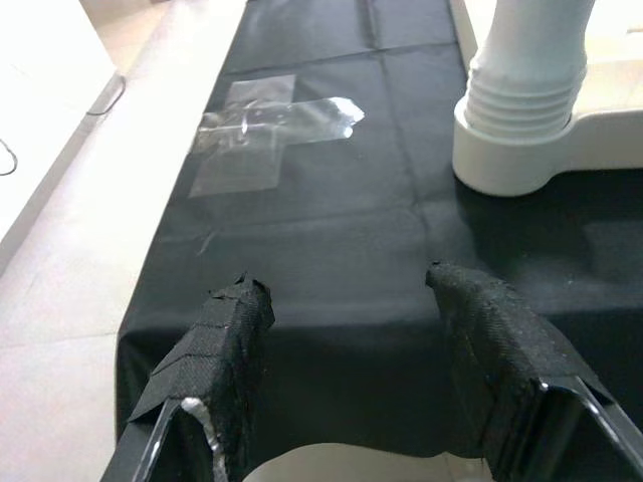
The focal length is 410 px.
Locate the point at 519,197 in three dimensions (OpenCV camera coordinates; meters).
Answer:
(0.101, -0.023, 0.214)

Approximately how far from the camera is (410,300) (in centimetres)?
18.2

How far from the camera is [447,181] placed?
0.231m

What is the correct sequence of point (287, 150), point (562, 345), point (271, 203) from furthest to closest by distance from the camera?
point (287, 150), point (271, 203), point (562, 345)

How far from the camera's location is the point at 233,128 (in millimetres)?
304

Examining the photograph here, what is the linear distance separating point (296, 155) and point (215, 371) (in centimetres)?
21.7

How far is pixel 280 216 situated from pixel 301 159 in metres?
0.053

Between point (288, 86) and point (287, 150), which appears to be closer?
point (287, 150)

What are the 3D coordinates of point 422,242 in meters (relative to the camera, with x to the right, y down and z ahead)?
(0.047, 0.001, 0.204)

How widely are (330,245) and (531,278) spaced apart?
9.5 centimetres

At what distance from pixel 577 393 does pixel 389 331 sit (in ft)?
0.385

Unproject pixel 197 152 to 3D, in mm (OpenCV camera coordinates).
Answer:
(-93, -64, 288)

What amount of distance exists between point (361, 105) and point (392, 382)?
20.1 cm

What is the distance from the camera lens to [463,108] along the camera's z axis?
214 millimetres

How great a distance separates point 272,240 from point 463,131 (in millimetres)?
115

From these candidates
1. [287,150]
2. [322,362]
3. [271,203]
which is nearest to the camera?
[322,362]

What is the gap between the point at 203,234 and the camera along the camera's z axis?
230 mm

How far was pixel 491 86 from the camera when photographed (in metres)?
0.185

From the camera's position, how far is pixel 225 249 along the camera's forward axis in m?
0.219

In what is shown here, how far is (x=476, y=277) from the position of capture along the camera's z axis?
0.087m

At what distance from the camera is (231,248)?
8.61 inches
